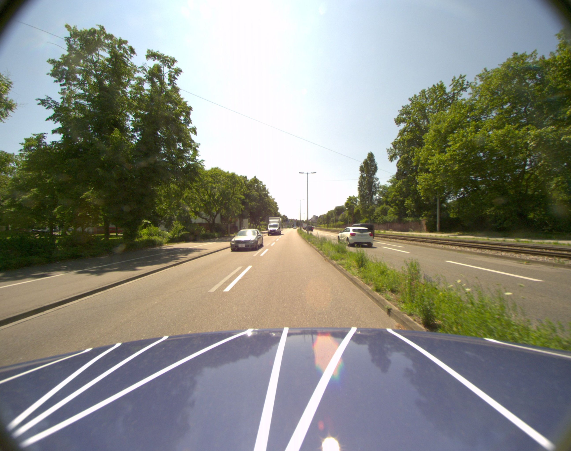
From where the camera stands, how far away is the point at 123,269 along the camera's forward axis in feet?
25.6

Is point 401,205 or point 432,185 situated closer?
point 432,185

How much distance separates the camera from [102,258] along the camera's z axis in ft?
33.9

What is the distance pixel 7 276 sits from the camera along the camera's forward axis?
6634 mm

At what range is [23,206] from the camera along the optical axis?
32715 millimetres

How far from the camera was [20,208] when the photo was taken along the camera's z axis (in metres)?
32.6

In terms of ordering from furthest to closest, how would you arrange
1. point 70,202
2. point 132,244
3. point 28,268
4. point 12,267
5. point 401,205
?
point 401,205 > point 70,202 > point 132,244 > point 28,268 > point 12,267

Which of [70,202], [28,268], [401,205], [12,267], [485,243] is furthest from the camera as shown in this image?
[401,205]

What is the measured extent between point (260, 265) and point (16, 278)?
7.86m

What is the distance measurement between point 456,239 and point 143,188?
90.8 ft

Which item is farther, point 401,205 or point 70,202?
point 401,205

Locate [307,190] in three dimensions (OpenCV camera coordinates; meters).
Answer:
(2.83, -5.04, 26.90)

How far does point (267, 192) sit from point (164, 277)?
46.9 m

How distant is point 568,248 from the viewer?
12140 millimetres

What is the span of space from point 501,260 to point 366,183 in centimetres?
5397

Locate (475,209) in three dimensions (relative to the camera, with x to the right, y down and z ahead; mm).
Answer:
(25416, -2395, 26913)

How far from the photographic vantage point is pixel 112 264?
884cm

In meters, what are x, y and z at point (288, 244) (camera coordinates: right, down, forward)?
(0.13, 1.50, 17.40)

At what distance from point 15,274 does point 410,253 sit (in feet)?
56.8

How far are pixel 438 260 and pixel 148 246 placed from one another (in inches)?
684

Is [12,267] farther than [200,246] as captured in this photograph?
No

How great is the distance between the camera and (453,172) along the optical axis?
23064 mm

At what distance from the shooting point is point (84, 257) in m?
9.50
